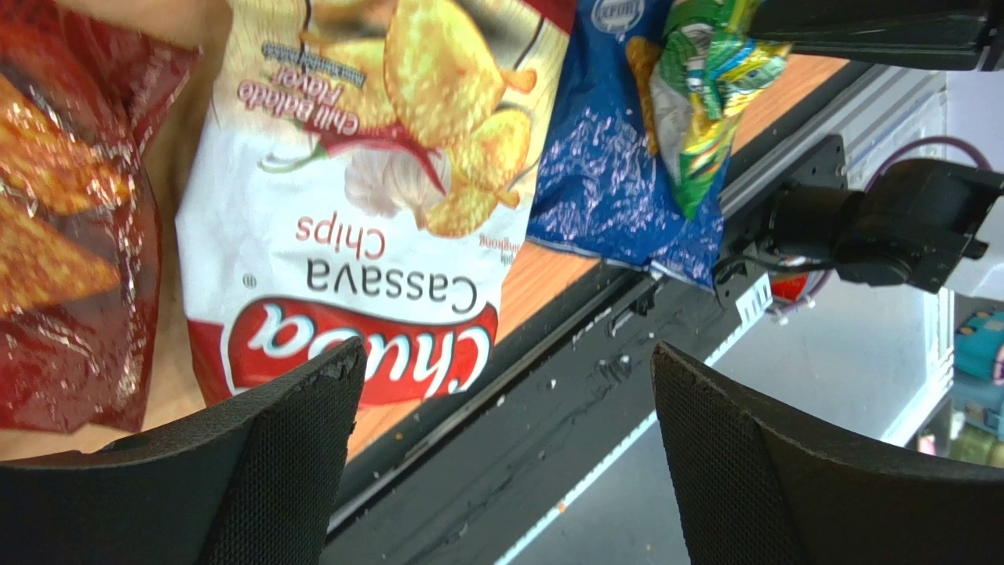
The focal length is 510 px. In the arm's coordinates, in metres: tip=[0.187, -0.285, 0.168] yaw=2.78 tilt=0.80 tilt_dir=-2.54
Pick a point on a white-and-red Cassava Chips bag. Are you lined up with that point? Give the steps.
White-and-red Cassava Chips bag: at (354, 235)
Spot straight below the gripper: (394, 280)
Offset right in the picture: about -0.017 m
Offset up in the picture: about 0.021 m
Picture right, in the arm's axes = (cos(yaw), sin(yaw)) = (cos(2.78), sin(2.78)) = (-0.935, 0.354)
Picture up, in the arm's axes = (-sin(yaw), cos(yaw)) = (-0.354, -0.935)
Move = offset right * picture right + offset up * picture up = -0.017 * (-0.935, 0.354) + 0.021 * (-0.354, -0.935) = (0.008, -0.026) m
Goal = tip + move = (0.187, -0.285) + (0.008, -0.026) = (0.195, -0.311) m
Length of the move = sqrt(0.008^2 + (-0.026)^2) = 0.027 m
Lined up (within 0.02 m)? 0.027 >= 0.02, so no
